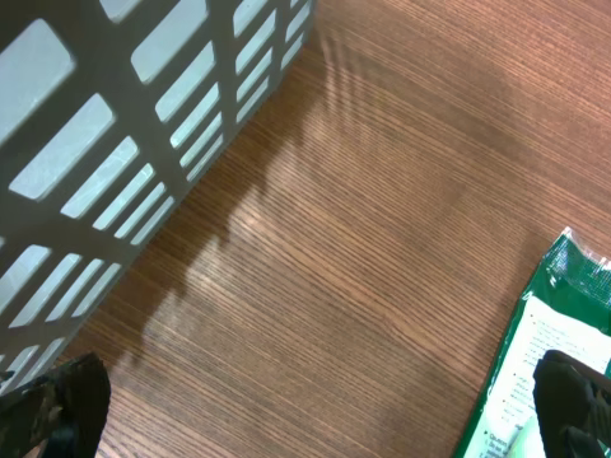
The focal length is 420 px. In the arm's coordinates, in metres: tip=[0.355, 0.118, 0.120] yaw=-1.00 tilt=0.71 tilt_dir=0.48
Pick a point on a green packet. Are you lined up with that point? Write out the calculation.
Green packet: pixel (593, 313)
Where the gripper would land, going straight down: (302, 352)
Gap right in the image ≈ 0.164 m
Gap up in the image ≈ 0.022 m
Image right, in the arm's axes = (cos(yaw), sin(yaw)) = (cos(-1.00), sin(-1.00)) = (0.540, -0.841)
Image up, in the arm's axes = (-sin(yaw), cos(yaw)) = (0.841, 0.540)
Move = gap right × image right + gap up × image up = 0.164 × (0.540, -0.841) + 0.022 × (0.841, 0.540) = (0.107, -0.126) m
New position = tip + move = (0.355, 0.118) + (0.107, -0.126) = (0.462, -0.008) m
Length of the move = √(0.107² + (-0.126)²) = 0.165 m
Lined up (within 0.02 m)? 0.165 ≥ 0.02, so no
